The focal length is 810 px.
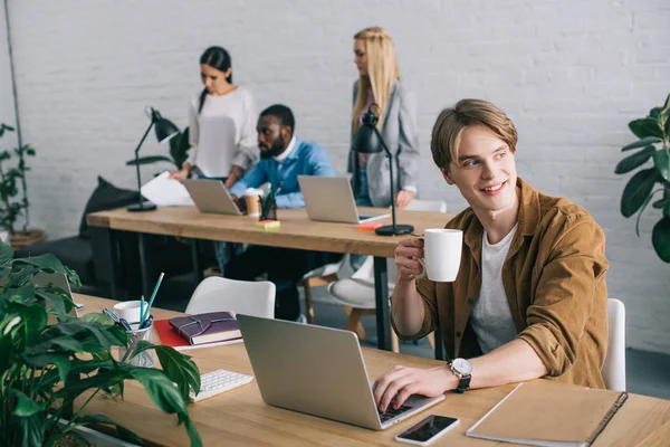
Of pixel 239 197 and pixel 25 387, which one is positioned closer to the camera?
pixel 25 387

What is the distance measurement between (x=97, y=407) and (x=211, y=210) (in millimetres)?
2461

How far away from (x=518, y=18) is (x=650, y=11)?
676mm

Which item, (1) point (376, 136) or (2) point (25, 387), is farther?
(1) point (376, 136)

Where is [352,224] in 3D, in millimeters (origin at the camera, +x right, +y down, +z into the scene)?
(75, 2, 3541)

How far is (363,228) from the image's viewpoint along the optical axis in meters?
3.39

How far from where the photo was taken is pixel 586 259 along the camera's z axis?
69.0 inches

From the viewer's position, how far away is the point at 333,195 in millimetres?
3520

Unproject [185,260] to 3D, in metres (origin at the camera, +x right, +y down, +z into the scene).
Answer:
(-1.02, 0.26, 5.55)

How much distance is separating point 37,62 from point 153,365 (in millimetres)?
5675

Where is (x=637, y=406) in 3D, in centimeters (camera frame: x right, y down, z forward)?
(56, 34, 150)

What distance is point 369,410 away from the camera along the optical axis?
4.77 ft

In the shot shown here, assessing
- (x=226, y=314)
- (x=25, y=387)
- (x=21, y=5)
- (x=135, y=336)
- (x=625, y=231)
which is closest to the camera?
(x=25, y=387)

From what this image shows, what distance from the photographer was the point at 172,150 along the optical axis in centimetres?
557

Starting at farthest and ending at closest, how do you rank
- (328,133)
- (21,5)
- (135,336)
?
(21,5) > (328,133) > (135,336)

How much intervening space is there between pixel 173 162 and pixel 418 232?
2835 mm

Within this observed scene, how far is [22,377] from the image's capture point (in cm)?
139

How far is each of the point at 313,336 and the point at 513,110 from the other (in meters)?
3.19

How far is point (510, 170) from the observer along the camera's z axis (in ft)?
6.16

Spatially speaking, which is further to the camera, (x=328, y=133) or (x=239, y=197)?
(x=328, y=133)

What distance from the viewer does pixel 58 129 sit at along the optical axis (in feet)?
22.6

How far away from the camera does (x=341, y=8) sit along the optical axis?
16.2 ft

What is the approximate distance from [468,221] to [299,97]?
3.32m
